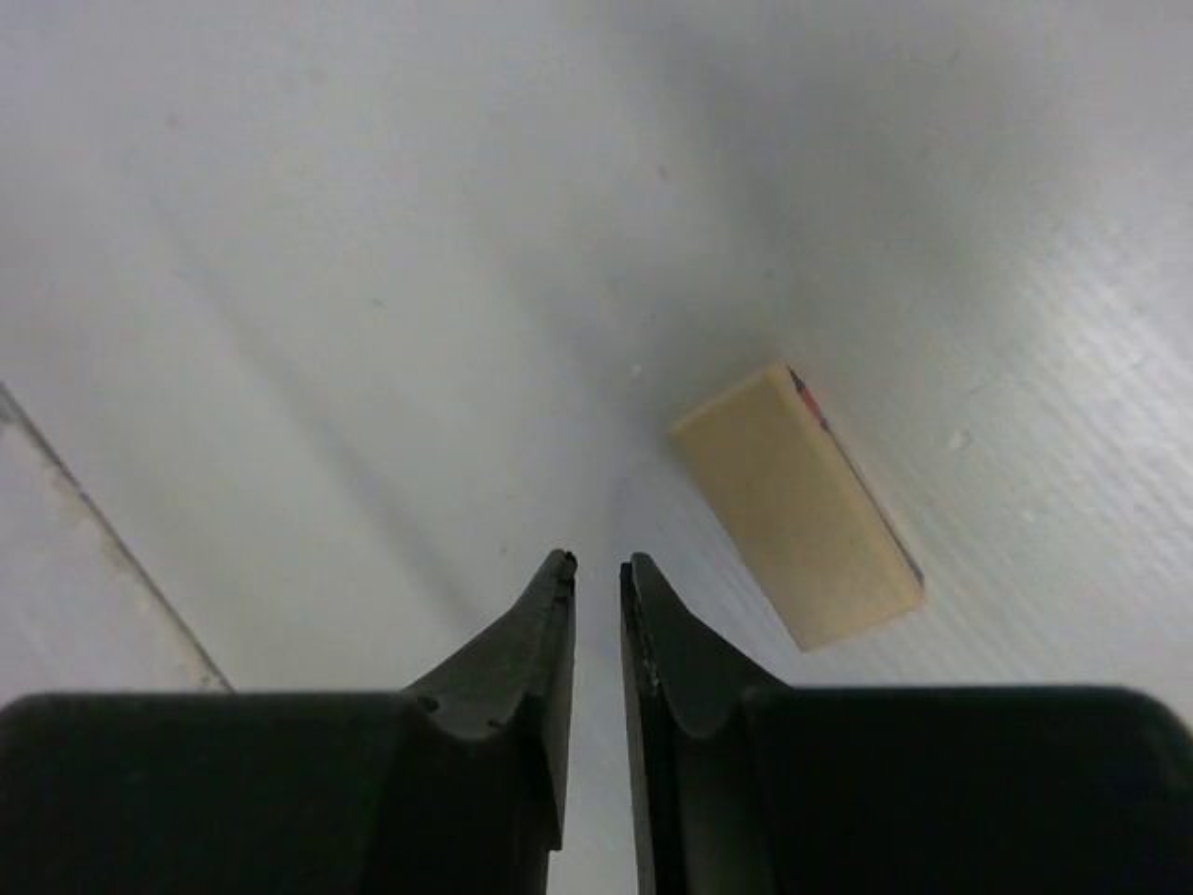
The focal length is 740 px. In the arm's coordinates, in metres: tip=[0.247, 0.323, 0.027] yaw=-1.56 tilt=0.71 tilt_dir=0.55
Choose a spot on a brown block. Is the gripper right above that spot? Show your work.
Brown block: pixel (739, 470)
Where the gripper would land: (660, 510)
Gap right in the image ~ 0.023 m
Gap up in the image ~ 0.017 m
Image right, in the arm's axes = (cos(yaw), sin(yaw)) = (cos(-1.56), sin(-1.56)) = (0.011, -1.000)
Image up, in the arm's axes = (-sin(yaw), cos(yaw)) = (1.000, 0.011)
Move = gap right * image right + gap up * image up = 0.023 * (0.011, -1.000) + 0.017 * (1.000, 0.011) = (0.017, -0.023) m
Goal = tip + move = (0.247, 0.323) + (0.017, -0.023) = (0.264, 0.300) m
Length of the move = sqrt(0.017**2 + (-0.023)**2) = 0.029 m
Lined up (within 0.02 m)? 0.029 >= 0.02, so no
